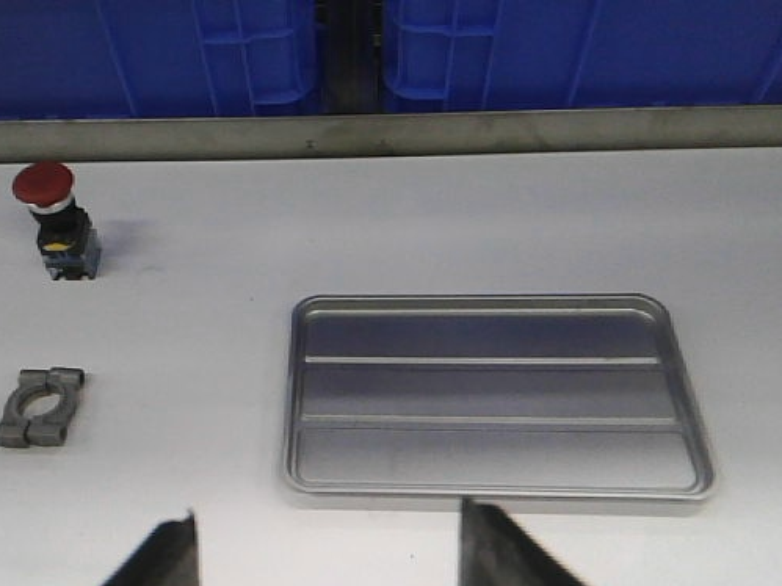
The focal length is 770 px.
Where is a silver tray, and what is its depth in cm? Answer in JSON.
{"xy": [511, 395], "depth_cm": 45.9}
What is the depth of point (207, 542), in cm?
41.4
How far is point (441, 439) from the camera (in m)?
0.442
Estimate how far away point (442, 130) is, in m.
0.589
